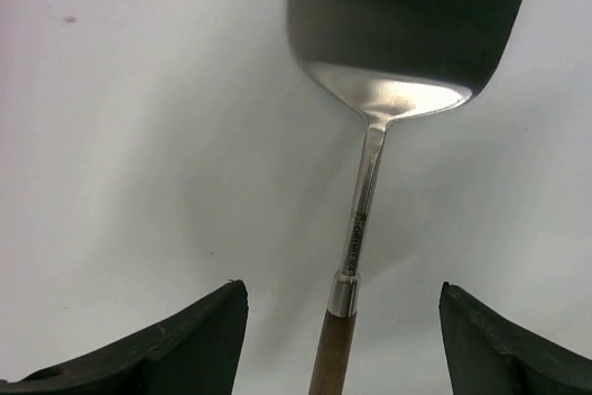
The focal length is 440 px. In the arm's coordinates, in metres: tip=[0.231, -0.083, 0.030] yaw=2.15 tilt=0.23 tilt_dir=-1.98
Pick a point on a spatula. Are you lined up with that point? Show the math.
Spatula: at (355, 222)
Where the gripper would land: (349, 257)
Offset right in the image ~ 0.002 m
Offset up in the image ~ 0.012 m
Image right, in the arm's axes = (cos(yaw), sin(yaw)) = (cos(2.15), sin(2.15)) = (-0.547, 0.837)
Image up, in the arm's axes = (-sin(yaw), cos(yaw)) = (-0.837, -0.547)
Move = offset right * image right + offset up * image up = 0.002 * (-0.547, 0.837) + 0.012 * (-0.837, -0.547) = (-0.011, -0.005) m
New position = tip + move = (0.231, -0.083) + (-0.011, -0.005) = (0.220, -0.088) m
Distance to move = sqrt((-0.011)**2 + (-0.005)**2) = 0.012 m
Lined up (within 0.02 m)? 0.012 < 0.02, so yes
